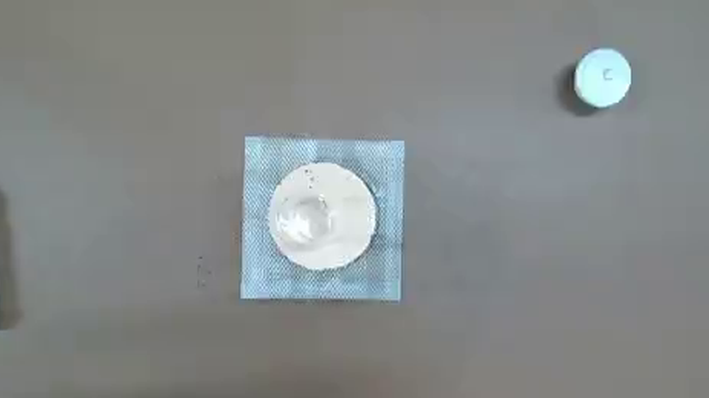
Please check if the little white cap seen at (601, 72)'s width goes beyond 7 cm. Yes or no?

no

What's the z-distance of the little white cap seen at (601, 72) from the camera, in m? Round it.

0.54

